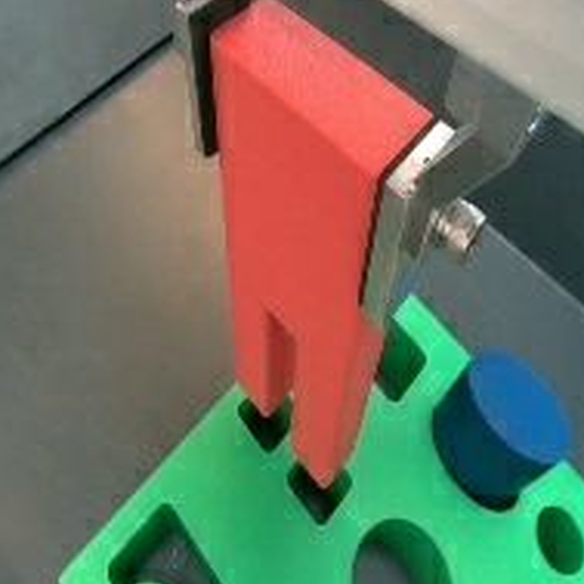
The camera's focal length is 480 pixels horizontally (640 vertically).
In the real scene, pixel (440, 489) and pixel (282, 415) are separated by 9.7 centimeters, point to point.
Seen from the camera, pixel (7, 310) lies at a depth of 32.7 centimeters.
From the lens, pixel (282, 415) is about 30.0 centimeters away.
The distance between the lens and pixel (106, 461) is 29.5 centimeters.
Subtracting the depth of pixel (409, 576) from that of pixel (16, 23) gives 8.7 centimeters.
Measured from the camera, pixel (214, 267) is 36.2 centimeters away.
